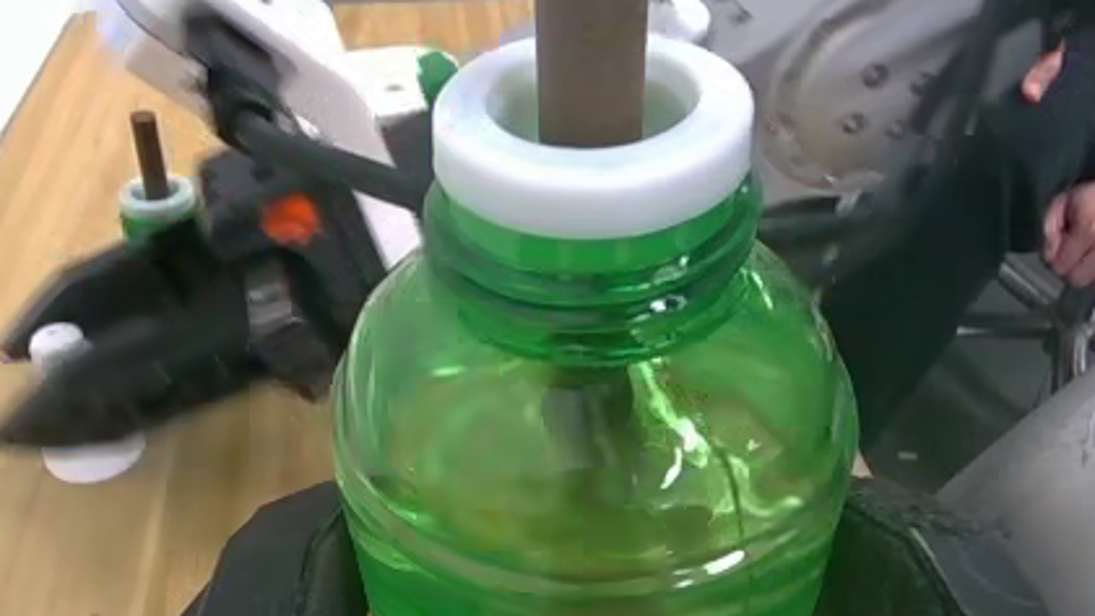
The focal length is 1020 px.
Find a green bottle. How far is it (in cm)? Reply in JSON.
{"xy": [594, 411], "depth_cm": 7.1}
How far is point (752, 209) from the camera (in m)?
0.07
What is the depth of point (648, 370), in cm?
7.0
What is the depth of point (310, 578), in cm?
7.5
